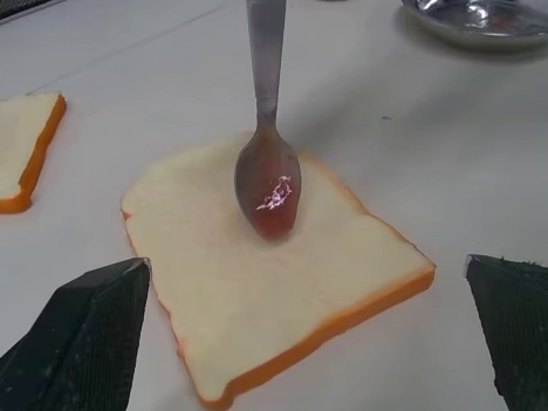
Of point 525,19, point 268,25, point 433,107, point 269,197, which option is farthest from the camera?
point 525,19

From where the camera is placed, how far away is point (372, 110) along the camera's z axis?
30.6 cm

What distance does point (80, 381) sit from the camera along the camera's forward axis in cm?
6.4

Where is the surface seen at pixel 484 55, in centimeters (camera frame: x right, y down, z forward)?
(15.8, -11.3, 35.6)

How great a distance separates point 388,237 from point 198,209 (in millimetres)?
95

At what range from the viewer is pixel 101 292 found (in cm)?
7.5

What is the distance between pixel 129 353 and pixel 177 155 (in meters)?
0.20

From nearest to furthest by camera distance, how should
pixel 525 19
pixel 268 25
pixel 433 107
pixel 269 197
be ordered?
pixel 268 25
pixel 269 197
pixel 433 107
pixel 525 19

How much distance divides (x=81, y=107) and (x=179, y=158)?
0.11 m

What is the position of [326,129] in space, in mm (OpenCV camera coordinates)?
(32, -47, 292)

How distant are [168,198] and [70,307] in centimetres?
17.8

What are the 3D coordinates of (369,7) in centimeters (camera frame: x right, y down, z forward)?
(8.7, -18.0, 43.1)

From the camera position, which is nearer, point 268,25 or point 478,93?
point 268,25

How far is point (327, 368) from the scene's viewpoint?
17.9 centimetres

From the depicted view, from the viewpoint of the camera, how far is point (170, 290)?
0.20 meters

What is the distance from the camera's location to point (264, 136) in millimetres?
208

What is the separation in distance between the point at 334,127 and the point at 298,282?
0.421 feet

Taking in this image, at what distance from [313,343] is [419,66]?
0.810 ft

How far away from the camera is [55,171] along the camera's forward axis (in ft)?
0.91

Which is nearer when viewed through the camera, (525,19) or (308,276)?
(308,276)

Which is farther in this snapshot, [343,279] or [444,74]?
[444,74]

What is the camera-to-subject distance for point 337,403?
16.7 centimetres

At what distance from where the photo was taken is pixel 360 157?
0.886ft
